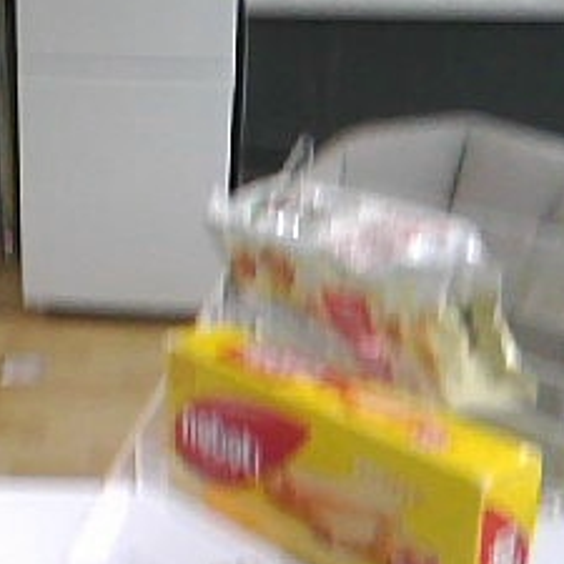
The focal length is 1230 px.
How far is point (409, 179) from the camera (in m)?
1.623
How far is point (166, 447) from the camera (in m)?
0.635
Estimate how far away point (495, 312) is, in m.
0.526
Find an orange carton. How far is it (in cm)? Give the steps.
Pixel: (404, 500)
Edge pixels: (313, 563), (382, 388)
Apparent span = √((382 - 313)² + (563 - 388)²) = 188 px
Real span ≈ 8.5 cm
Distance = focal length · real span / apparent span = 1230 · 8.5 / 188 = 55.6 cm
